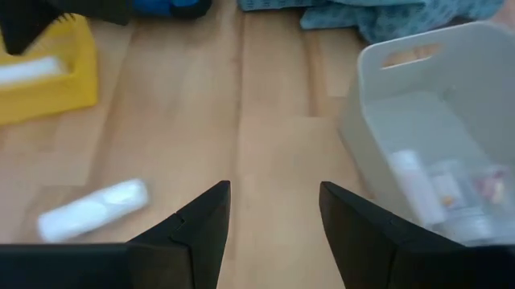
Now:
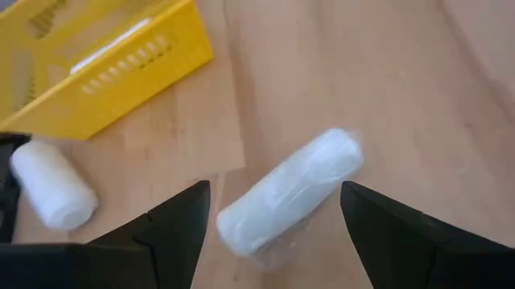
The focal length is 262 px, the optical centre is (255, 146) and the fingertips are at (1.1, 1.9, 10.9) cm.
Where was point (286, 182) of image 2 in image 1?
[90, 204]
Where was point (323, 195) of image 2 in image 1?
[112, 217]
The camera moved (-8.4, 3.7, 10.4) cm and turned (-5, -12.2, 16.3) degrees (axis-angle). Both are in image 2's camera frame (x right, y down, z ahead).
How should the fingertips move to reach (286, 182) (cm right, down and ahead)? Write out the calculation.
Same point in image 1: (90, 204)
Lens distortion: small
Without the rotation = (90, 204) rotated by (5, 12.2, -16.3) degrees = (178, 208)
Disparity in x = 178 - 286 = -108 px
Pixels from centre = 178 - 255 = -77 px
Depth = (focal length * move right - pixels from centre * move ahead) / disparity = (262 * (-8.4) - (-77) * 10.4) / (-108) = (-2200.8 - (-800.8)) / (-108) = -1400 / (-108) = 13.0 cm
Right of the camera = (x - centre x) * depth / focal length = (286 - 255) * 13.0 / 262 = 1.5 cm
Down from the camera = (y - centre y) * depth / focal length = (182 - 146) * 13.0 / 262 = 1.8 cm
From the fingertips = (right, down, depth) - fingertips = (1.5, 1.8, 13.0) - (1.1, 1.9, 10.9) = (0.4, -0.1, 2.1) cm
Between the fingers? no
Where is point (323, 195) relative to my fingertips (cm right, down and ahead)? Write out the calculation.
Same point in image 1: (112, 217)
Lens distortion: small
Without the rotation = (112, 217) rotated by (5, 12.2, -16.3) degrees = (199, 215)
Disparity in x = 199 - 323 = -124 px
Pixels from centre = 199 - 255 = -56 px
Depth = (focal length * move right - pixels from centre * move ahead) / disparity = (262 * (-8.4) - (-56) * 10.4) / (-124) = (-2200.8 - (-582.4)) / (-124) = -1618.4 / (-124) = 13.1 cm
Right of the camera = (x - centre x) * depth / focal length = (323 - 255) * 13.1 / 262 = 3.4 cm
Down from the camera = (y - centre y) * depth / focal length = (195 - 146) * 13.1 / 262 = 2.4 cm
From the fingertips = (right, down, depth) - fingertips = (3.4, 2.4, 13.1) - (1.1, 1.9, 10.9) = (2.3, 0.5, 2.2) cm
Between the fingers? no
